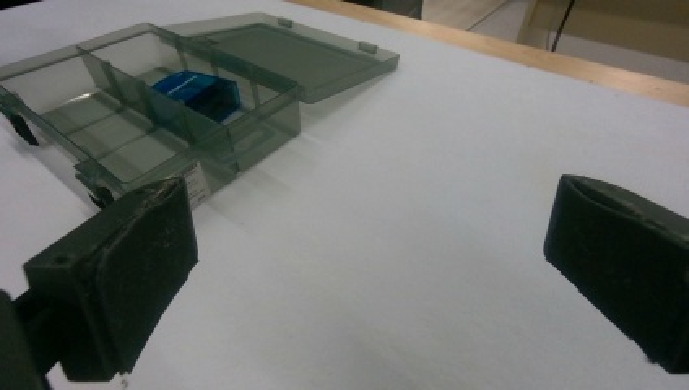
Pixel column 489, row 23 sits 2.293 m from the camera.
Pixel column 301, row 155 sits 0.255 m from the camera.
Pixel column 134, row 280 sits 0.062 m from the camera.
Pixel column 467, row 52 sits 0.374 m from the camera.
Pixel column 639, row 179 sits 0.228 m from the camera.
Pixel column 402, row 337 sits 0.160 m from the camera.
